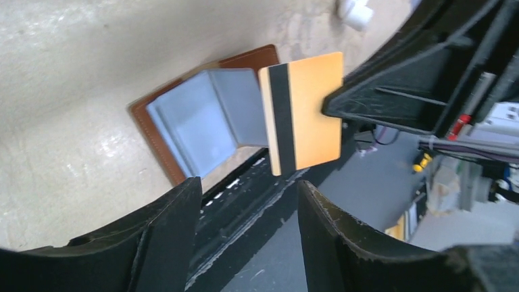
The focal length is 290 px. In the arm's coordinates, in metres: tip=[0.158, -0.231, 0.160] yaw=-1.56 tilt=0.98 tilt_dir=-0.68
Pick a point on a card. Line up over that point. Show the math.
Card: at (304, 110)
Where the gripper would land: (135, 144)
Error right in the picture ~ 0.057 m
Error up in the picture ~ 0.034 m
Picture right, in the arm's axes = (cos(yaw), sin(yaw)) = (cos(-1.56), sin(-1.56)) = (0.011, -1.000)
Picture up, in the arm's axes = (-sin(yaw), cos(yaw)) = (1.000, 0.011)
Move = error right * picture right + error up * picture up = 0.057 * (0.011, -1.000) + 0.034 * (1.000, 0.011) = (0.035, -0.057) m
Target = tip + move = (0.158, -0.231) + (0.035, -0.057) = (0.193, -0.288) m
Length of the move = sqrt(0.035**2 + (-0.057)**2) = 0.067 m
Lined up to begin with (within 0.02 m)? 0.067 >= 0.02, so no
